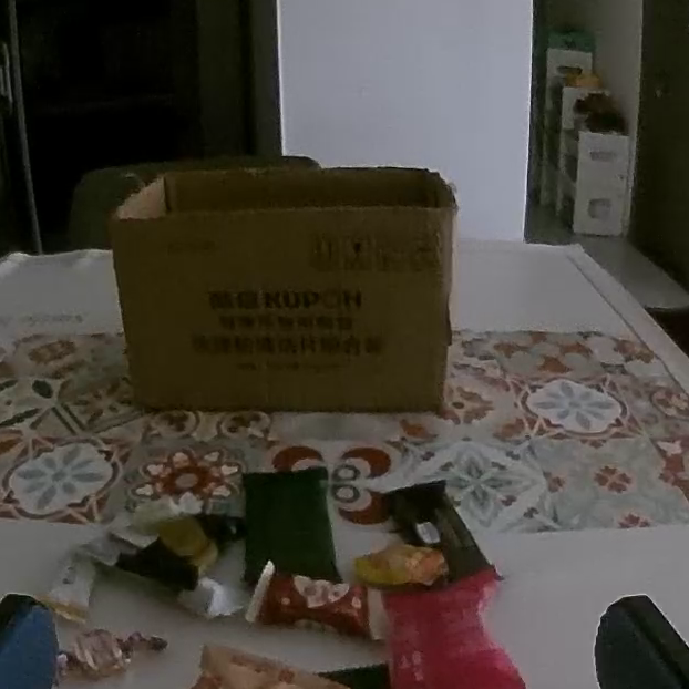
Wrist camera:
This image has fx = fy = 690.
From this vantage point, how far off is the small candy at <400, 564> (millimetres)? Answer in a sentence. The distance between the lens and the small candy at <400, 564> is 327 millimetres.
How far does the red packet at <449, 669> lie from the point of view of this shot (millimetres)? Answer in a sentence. From the lens, the red packet at <449, 669> is about 267 millimetres away.
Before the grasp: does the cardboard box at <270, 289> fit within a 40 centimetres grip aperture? yes
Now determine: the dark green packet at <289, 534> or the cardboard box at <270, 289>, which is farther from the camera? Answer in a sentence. Of the dark green packet at <289, 534> and the cardboard box at <270, 289>, the one farther from the camera is the cardboard box.
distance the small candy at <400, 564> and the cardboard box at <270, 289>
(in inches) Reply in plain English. Straight-line distance, the small candy at <400, 564> to the cardboard box at <270, 289>: 8.1 inches.
